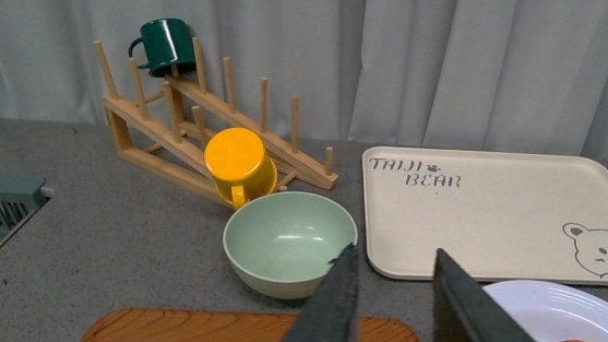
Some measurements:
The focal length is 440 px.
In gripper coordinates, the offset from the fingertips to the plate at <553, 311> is 19.4 centimeters right, 25.8 centimeters down and 22.8 centimeters forward.
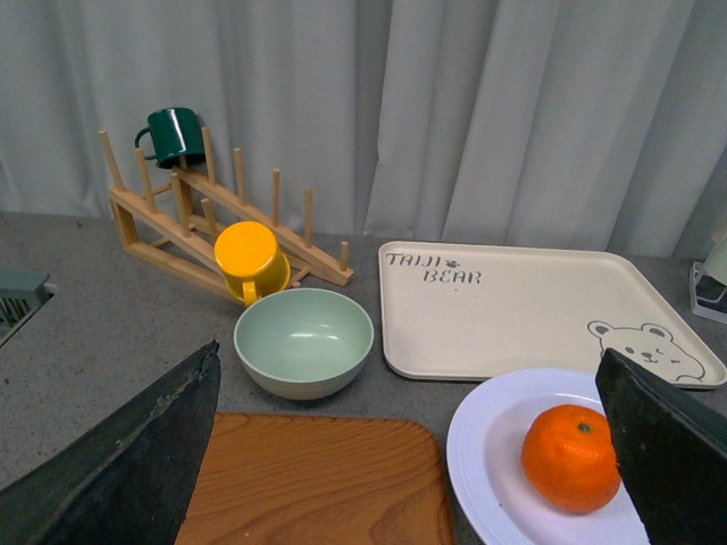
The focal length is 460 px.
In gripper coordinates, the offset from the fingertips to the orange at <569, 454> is 14.4 centimeters right, 21.4 centimeters down and 14.6 centimeters forward.
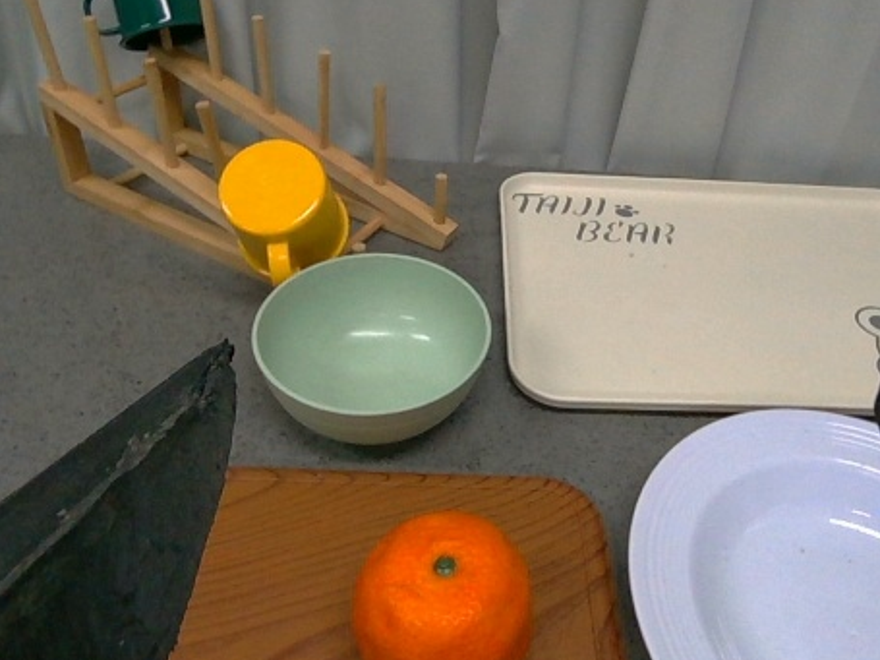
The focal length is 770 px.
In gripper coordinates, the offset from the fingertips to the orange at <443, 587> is 2.3 centimeters left, 19.8 centimeters down and 11.0 centimeters forward.
